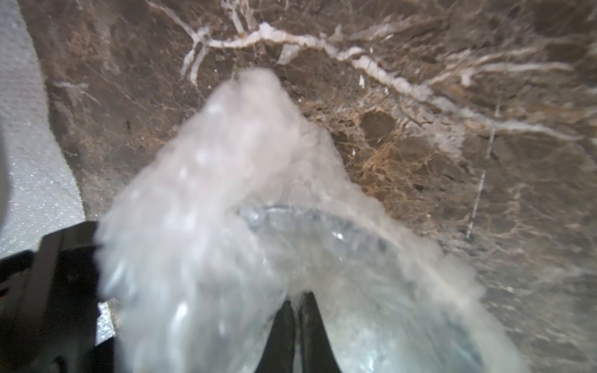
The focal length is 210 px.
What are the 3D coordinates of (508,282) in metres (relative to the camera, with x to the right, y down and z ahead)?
(0.104, 0.044, 0.103)

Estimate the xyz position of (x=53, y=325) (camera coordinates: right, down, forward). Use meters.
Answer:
(-0.094, 0.050, 0.081)

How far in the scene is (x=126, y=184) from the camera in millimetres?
183

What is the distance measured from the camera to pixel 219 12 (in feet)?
0.39

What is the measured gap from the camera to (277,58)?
0.374ft

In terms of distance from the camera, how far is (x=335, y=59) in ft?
0.34

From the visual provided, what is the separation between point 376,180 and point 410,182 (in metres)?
0.02

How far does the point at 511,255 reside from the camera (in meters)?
0.10

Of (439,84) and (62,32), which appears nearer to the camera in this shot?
(439,84)

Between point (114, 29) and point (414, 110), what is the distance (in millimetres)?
202

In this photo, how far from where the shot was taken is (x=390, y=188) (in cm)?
11.1

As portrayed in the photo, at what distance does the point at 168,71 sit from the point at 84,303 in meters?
0.13

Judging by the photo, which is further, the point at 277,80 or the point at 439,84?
the point at 277,80

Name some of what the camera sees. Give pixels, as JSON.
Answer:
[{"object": "film-covered bowl", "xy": [310, 214]}]

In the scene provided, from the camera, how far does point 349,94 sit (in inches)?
4.19

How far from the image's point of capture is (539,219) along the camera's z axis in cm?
9.3

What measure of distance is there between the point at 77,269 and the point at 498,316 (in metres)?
0.22
